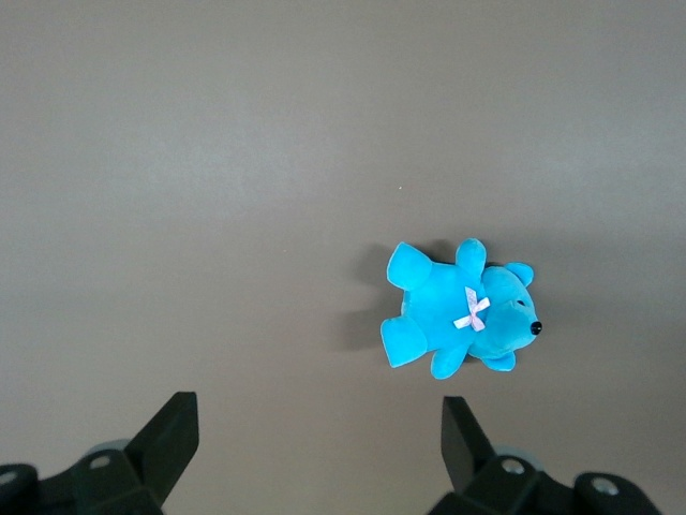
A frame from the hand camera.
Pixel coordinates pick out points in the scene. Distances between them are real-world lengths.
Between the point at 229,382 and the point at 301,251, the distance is 0.213 meters.
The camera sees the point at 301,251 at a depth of 0.548 meters.
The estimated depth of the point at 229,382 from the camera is 0.582 meters.
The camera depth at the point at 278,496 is 0.611 meters.
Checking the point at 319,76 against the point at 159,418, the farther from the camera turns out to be the point at 319,76.
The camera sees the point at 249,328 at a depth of 0.568 meters.
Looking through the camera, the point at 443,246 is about 0.539 meters away.
